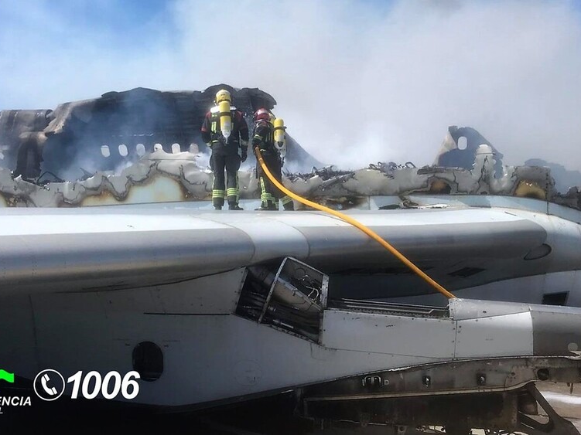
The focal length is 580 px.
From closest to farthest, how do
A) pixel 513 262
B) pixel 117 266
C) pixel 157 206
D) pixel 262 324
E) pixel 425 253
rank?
pixel 117 266
pixel 262 324
pixel 425 253
pixel 513 262
pixel 157 206

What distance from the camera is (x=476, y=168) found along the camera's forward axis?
681 centimetres

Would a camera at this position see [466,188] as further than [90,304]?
Yes

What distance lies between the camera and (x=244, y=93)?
33.4 feet

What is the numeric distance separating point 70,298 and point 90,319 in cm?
21

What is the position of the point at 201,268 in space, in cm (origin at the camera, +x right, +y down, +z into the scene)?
(-55, 31, 357)

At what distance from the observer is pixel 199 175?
24.8ft

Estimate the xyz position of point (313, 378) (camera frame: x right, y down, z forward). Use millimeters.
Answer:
(163, 1135, 4130)

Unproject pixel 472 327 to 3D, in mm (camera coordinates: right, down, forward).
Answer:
(1231, 750, 3994)

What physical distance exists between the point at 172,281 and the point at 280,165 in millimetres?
3414

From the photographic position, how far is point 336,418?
415 cm

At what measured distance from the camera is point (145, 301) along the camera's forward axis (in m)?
4.22

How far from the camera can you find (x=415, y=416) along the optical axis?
405 cm

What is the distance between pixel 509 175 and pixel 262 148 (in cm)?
284

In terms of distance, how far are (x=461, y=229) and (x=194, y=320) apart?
256 cm

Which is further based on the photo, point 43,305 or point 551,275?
point 551,275

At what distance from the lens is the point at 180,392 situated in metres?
4.32

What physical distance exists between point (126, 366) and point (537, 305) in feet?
9.89

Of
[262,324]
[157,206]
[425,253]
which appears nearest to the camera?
[262,324]

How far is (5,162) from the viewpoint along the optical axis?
1378 cm

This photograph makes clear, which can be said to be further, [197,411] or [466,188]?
[466,188]

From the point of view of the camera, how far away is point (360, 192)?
276 inches

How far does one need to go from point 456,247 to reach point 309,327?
1722 millimetres
